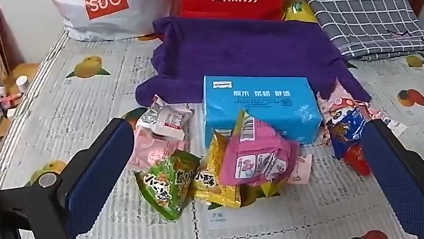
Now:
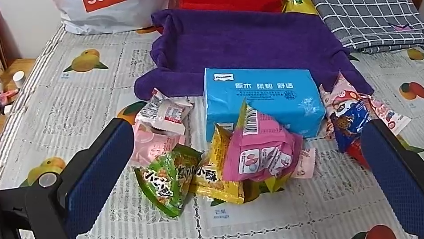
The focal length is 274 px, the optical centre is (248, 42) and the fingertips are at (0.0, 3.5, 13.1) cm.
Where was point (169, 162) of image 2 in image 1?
[168, 167]
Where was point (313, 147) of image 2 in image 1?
[310, 153]
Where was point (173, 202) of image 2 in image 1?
[172, 205]
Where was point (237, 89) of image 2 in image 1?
[235, 96]
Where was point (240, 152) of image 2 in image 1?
[237, 158]
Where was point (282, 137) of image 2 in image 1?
[278, 143]
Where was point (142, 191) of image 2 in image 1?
[142, 195]
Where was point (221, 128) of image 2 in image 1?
[219, 134]
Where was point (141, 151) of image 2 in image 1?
[141, 156]
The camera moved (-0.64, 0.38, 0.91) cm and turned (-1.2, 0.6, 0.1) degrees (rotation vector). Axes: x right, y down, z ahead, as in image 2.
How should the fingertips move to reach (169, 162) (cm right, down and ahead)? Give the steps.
Same point in image 1: (168, 167)
Lens distortion: too large to triangulate
Estimated depth ≈ 24.7 cm
Right of the camera ≈ -7.8 cm
Down from the camera ≈ 12.0 cm
Offset = (right, down, depth) - fingertips = (-7.8, 12.0, 24.7) - (0.0, 3.5, 13.1) = (-7.8, 8.5, 11.6) cm
If I closed now, would that point be between the fingertips? no
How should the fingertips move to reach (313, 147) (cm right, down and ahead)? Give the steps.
Same point in image 1: (310, 153)
Lens distortion: too large to triangulate
Estimated depth ≈ 35.0 cm
Right of the camera ≈ 9.0 cm
Down from the camera ≈ 14.3 cm
Offset = (right, down, depth) - fingertips = (9.0, 14.3, 35.0) - (0.0, 3.5, 13.1) = (9.0, 10.8, 21.9) cm
If I closed now, would that point be between the fingertips? no
